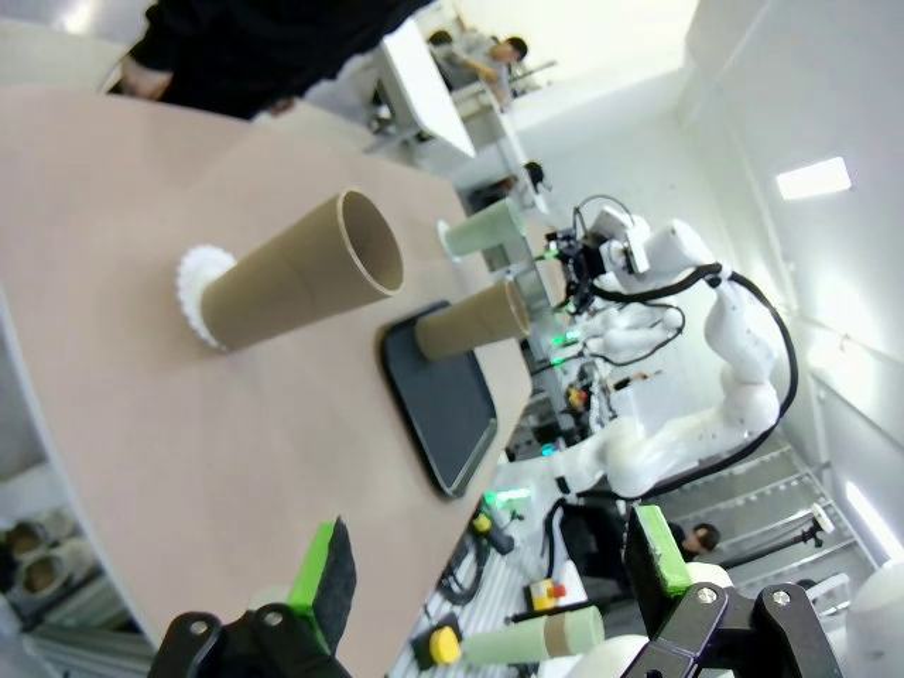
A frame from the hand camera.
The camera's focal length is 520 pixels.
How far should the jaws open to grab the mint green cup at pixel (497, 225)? 2.9 in
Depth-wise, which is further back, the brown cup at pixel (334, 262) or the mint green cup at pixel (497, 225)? the mint green cup
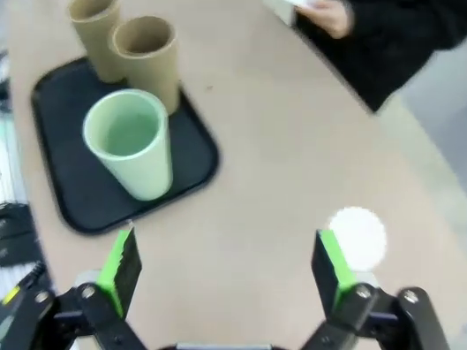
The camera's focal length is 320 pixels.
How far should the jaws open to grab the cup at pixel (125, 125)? 3.4 in
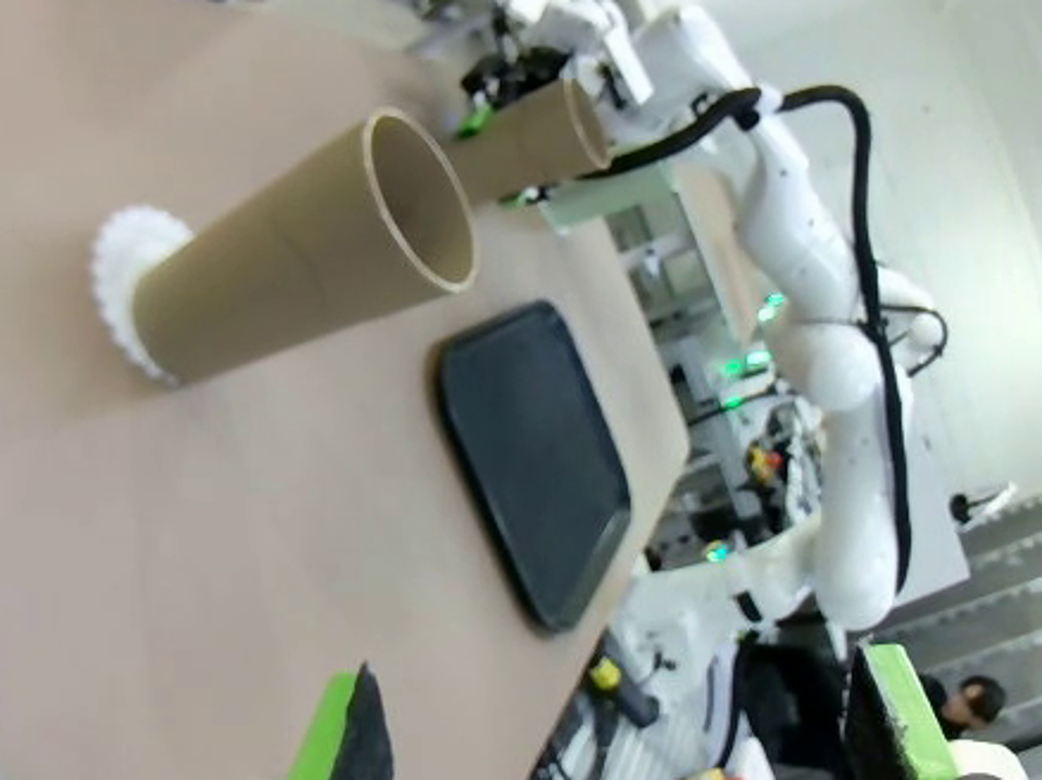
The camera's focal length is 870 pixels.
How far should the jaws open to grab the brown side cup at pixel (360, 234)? 2.8 in
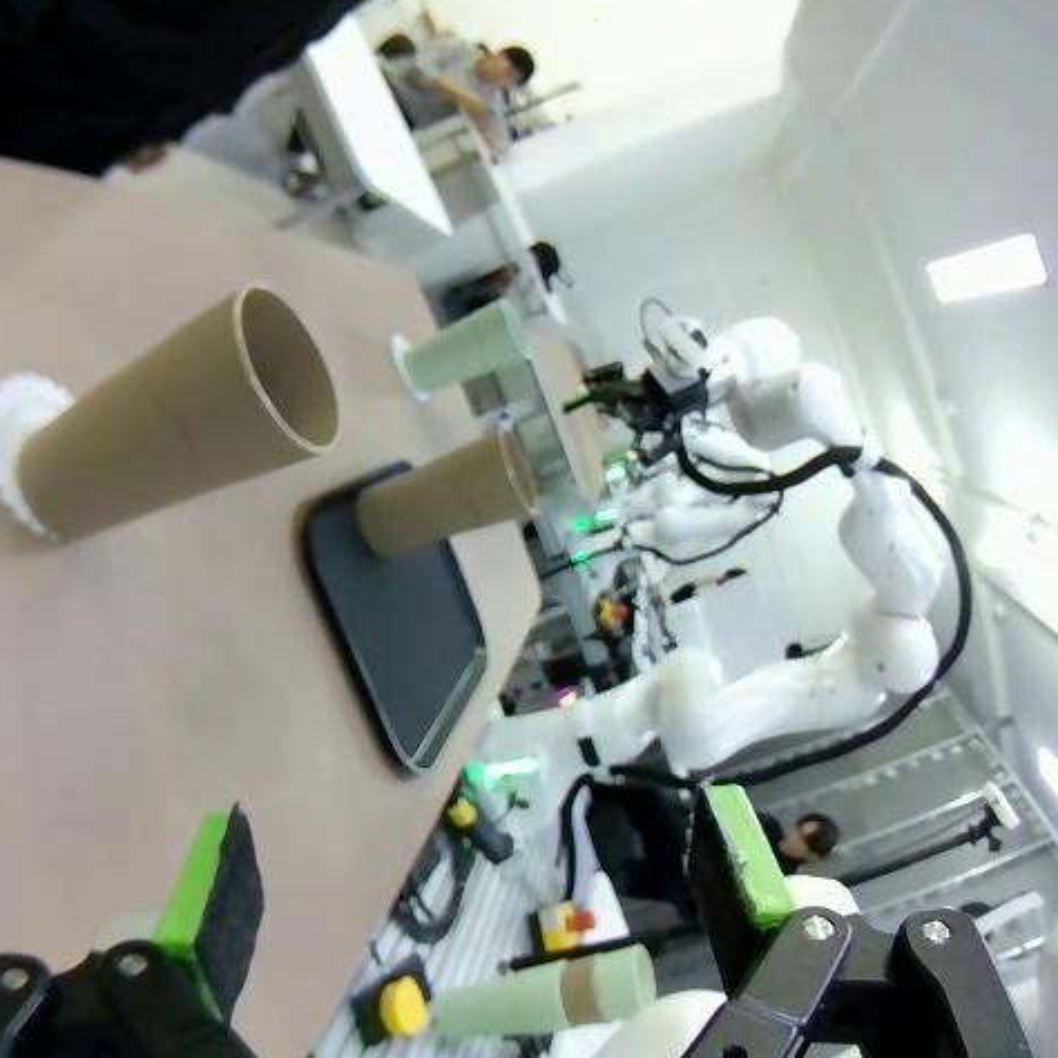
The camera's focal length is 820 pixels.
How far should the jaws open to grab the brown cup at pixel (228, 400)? 2.8 in
